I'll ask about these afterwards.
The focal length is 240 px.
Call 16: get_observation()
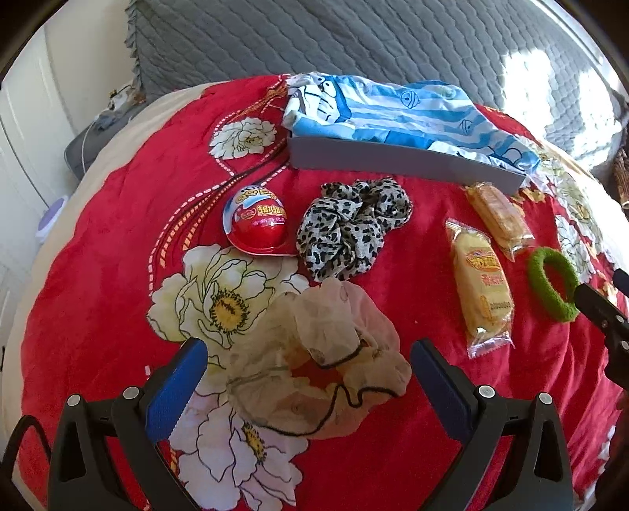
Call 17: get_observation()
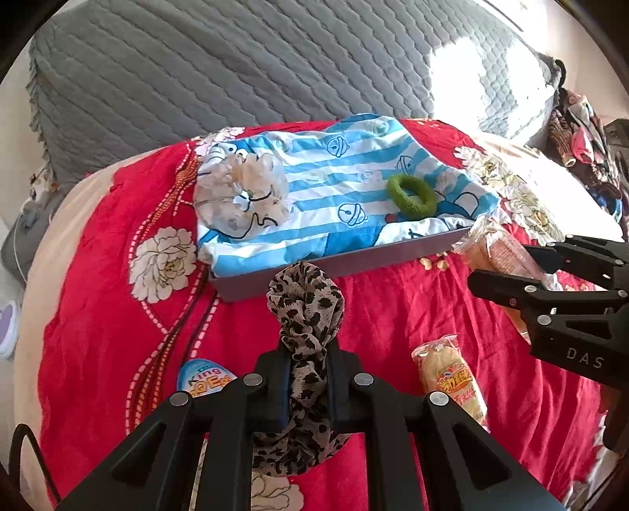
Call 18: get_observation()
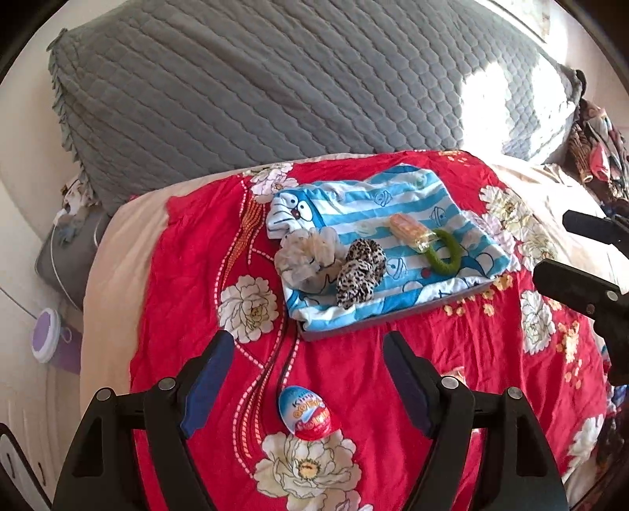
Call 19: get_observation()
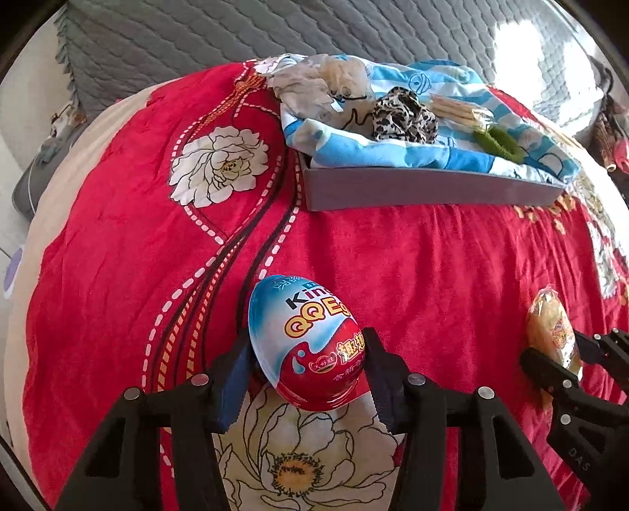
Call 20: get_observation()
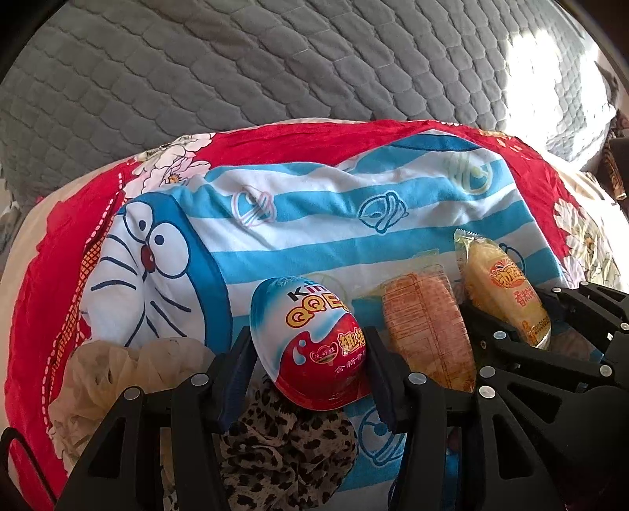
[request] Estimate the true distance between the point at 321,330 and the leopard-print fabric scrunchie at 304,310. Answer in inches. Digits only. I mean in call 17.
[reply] 0.4
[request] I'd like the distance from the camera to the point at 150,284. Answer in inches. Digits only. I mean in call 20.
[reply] 5.3
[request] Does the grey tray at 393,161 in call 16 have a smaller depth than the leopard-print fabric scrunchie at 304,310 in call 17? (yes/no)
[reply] no
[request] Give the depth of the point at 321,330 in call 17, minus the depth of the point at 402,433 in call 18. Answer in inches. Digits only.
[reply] -5.3
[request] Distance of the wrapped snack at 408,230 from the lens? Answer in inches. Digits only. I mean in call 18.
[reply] 13.6
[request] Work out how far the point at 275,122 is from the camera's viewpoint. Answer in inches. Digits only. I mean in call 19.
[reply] 8.0
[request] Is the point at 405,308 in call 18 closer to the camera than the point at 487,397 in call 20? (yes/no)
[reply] no
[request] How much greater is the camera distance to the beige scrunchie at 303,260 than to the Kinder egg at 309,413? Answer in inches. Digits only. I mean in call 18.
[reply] 3.1
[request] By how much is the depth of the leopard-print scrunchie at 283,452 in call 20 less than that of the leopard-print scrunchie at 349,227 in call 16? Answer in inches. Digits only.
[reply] 3.6
